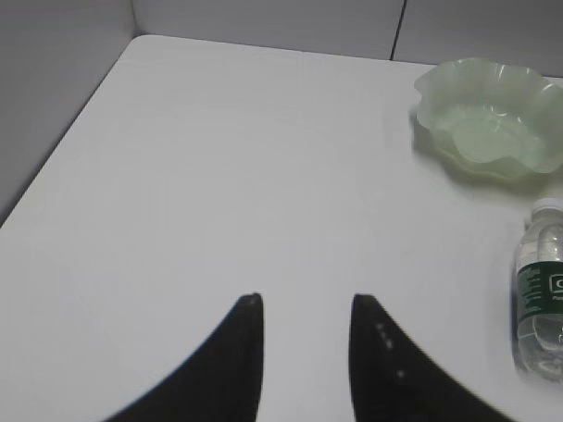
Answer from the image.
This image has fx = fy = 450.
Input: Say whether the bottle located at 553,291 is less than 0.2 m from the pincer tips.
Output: No.
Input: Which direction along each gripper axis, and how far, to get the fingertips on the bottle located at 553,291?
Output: Right 0.200 m, down 0.119 m, forward 0.218 m.
